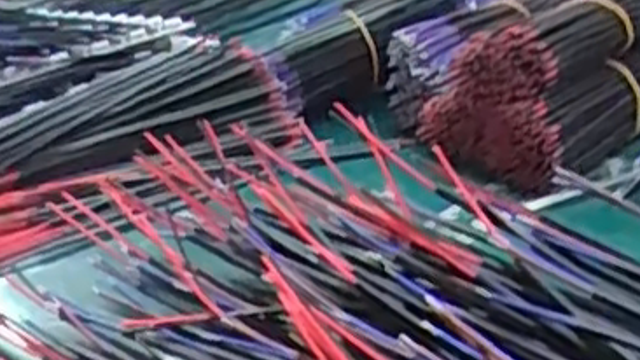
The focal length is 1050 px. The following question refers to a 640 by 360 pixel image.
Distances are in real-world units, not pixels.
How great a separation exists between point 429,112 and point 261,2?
365mm

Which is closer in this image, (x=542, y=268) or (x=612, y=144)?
(x=542, y=268)

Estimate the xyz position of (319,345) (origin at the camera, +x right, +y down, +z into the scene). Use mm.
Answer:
(0, 49, 316)

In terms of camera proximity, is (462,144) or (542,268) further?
(462,144)

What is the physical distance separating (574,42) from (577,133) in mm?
43

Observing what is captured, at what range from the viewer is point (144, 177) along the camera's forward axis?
535 mm

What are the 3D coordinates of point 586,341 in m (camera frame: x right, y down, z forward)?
(0.082, 0.050, 0.331)

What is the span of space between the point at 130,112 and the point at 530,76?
8.48 inches

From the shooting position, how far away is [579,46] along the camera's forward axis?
493 mm

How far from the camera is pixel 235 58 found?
59.3cm

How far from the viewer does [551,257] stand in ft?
1.182

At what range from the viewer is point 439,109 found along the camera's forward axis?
0.535 meters

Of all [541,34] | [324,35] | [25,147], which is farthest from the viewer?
[324,35]

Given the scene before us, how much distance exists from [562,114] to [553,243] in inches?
5.20

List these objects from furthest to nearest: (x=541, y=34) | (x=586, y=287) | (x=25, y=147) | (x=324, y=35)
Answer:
(x=324, y=35)
(x=25, y=147)
(x=541, y=34)
(x=586, y=287)

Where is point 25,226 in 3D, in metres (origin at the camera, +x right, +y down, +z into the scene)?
(-0.145, 0.023, 0.509)

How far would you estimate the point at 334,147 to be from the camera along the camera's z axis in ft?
1.815

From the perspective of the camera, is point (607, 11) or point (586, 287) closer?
point (586, 287)

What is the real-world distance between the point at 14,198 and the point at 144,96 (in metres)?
0.094

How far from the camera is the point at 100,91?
59.0 centimetres

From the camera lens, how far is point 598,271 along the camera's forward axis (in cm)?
35.7

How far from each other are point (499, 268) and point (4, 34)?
430 mm

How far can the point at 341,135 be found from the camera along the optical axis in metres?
0.550
